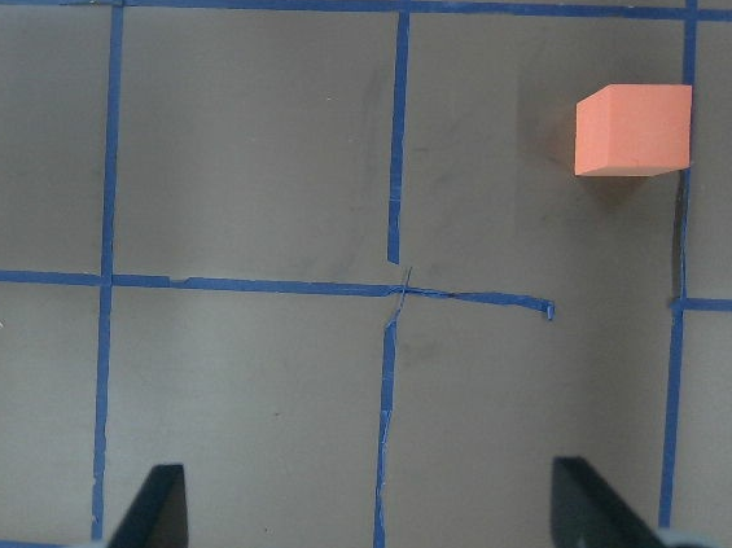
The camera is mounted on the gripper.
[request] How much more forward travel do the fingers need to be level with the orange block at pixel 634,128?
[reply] 296 millimetres
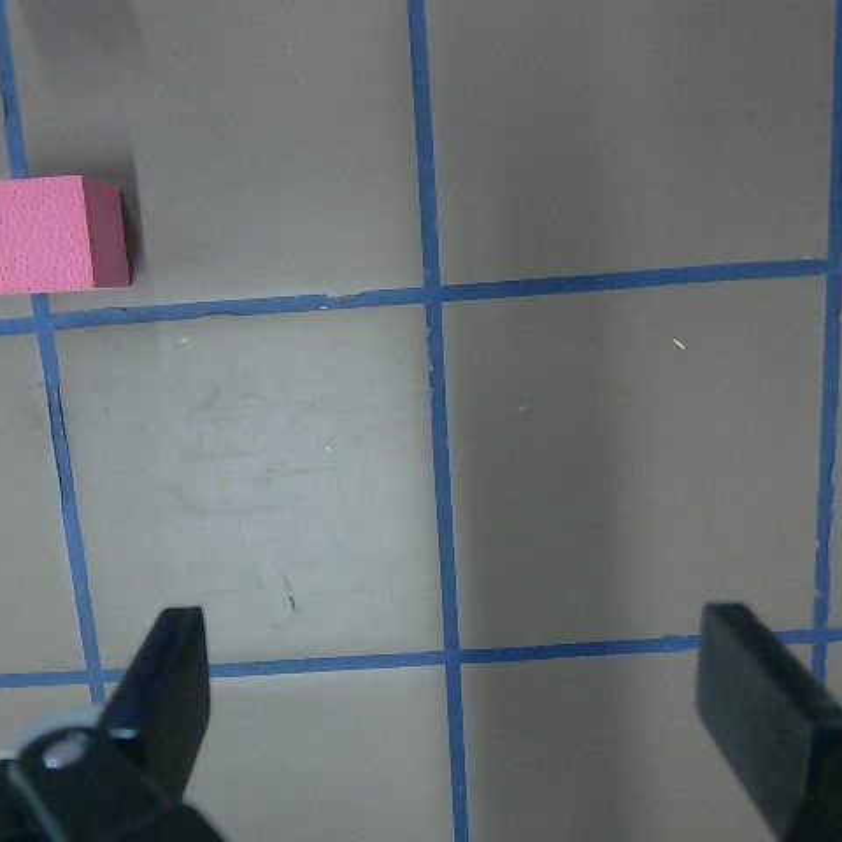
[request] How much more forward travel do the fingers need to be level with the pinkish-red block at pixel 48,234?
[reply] 295 millimetres
